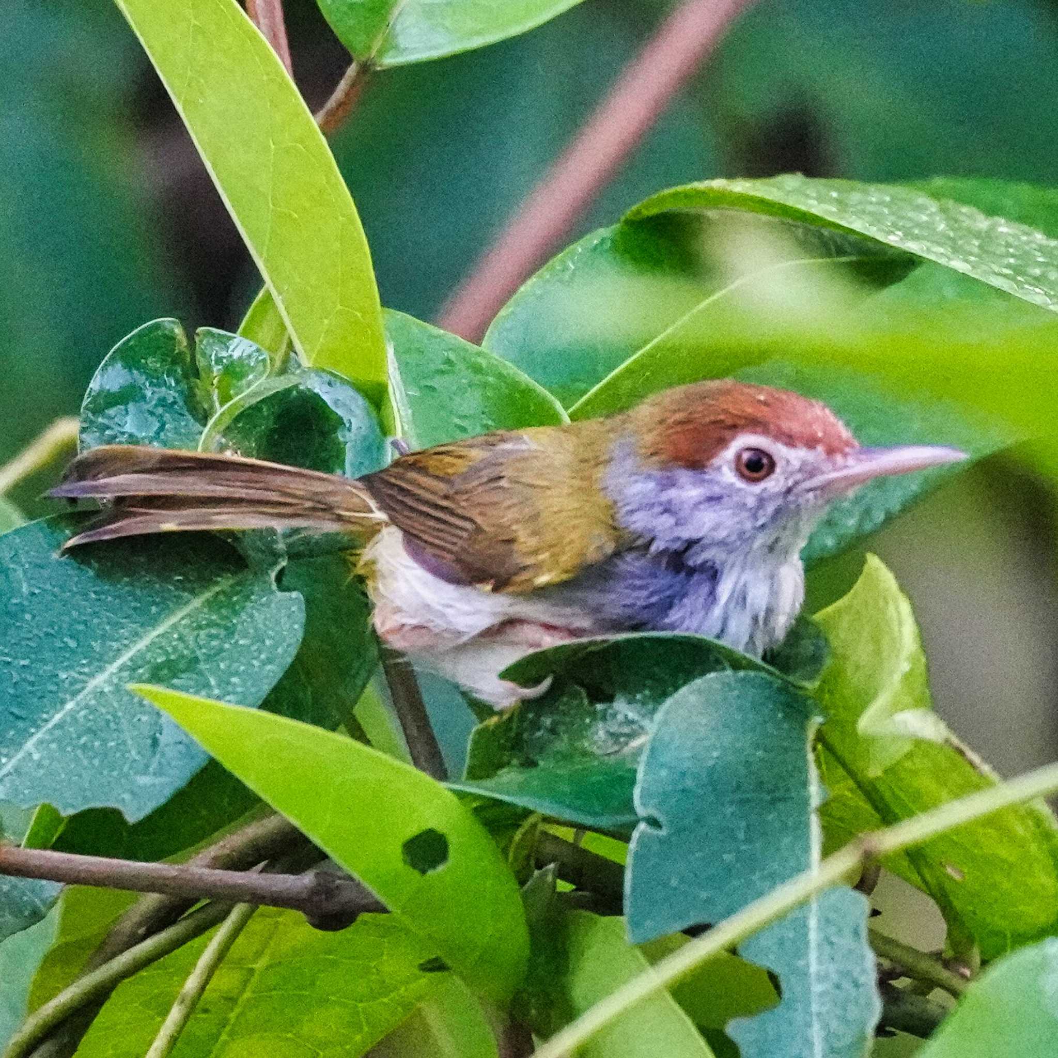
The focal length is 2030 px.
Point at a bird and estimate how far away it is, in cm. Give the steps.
Pixel: (547, 519)
Endpoints: (71, 539), (960, 456)
Size in the image = √((960 − 71)² + (539 − 456)²) = 893 px
True size ≈ 12.3 cm
Depth = focal length × true size ÷ size in the image = 2030 × 12.3 ÷ 893 = 28.0 cm
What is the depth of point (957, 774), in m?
0.20
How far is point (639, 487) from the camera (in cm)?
28.8
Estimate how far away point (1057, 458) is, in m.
0.15
